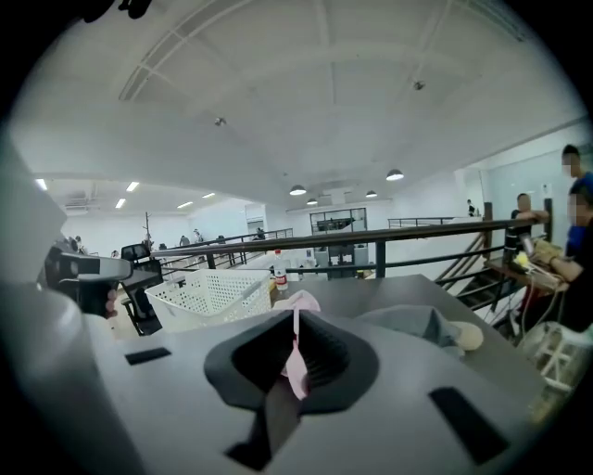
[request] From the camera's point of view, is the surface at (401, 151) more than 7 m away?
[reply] no
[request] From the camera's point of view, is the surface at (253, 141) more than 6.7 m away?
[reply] no
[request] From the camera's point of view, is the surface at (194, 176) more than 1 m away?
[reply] yes
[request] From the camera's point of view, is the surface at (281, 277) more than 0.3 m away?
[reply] yes
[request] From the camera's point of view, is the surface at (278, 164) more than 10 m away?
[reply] no
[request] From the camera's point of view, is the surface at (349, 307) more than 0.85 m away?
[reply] no
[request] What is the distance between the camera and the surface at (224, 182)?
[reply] 3.16 m
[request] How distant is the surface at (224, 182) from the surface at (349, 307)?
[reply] 3.76 m
